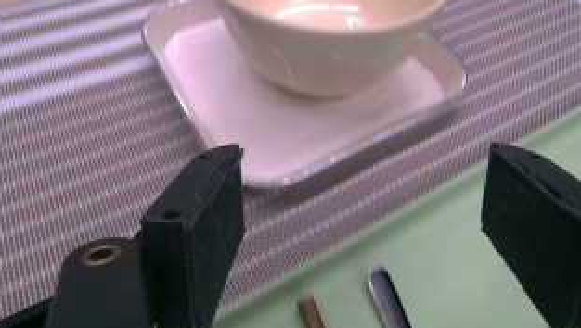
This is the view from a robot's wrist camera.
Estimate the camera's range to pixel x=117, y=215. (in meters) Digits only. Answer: 0.187
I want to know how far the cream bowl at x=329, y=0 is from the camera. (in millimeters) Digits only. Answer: 247
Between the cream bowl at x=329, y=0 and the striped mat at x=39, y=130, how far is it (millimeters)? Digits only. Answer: 177
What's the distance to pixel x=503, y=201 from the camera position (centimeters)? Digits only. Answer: 8.9
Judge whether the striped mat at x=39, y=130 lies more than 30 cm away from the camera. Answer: no
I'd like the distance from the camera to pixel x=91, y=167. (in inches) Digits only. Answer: 7.9
